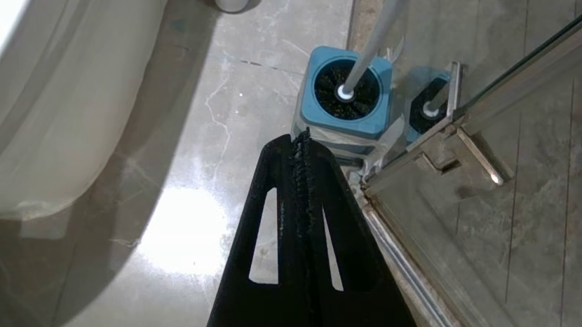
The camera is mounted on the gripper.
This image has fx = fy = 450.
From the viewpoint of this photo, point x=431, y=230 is 21 in away.
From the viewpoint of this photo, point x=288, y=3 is 30 in away.
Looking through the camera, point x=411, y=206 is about 21 in away.
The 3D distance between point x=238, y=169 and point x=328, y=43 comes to 10 in.
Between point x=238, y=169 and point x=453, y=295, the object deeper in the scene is point x=238, y=169.
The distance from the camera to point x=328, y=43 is 30 in.
